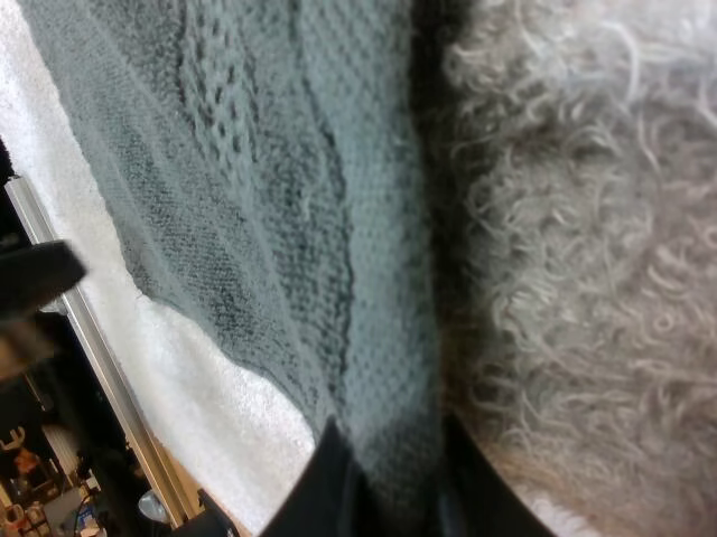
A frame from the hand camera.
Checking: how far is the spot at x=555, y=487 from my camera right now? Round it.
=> Maybe 11 centimetres.
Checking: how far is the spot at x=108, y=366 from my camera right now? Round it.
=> Maybe 60 centimetres.
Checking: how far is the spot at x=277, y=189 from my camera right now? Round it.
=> Maybe 13 centimetres.
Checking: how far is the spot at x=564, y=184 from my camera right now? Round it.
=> Maybe 8 centimetres.
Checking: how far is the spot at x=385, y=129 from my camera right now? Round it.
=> Maybe 10 centimetres.
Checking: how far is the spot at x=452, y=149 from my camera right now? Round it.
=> Maybe 9 centimetres.
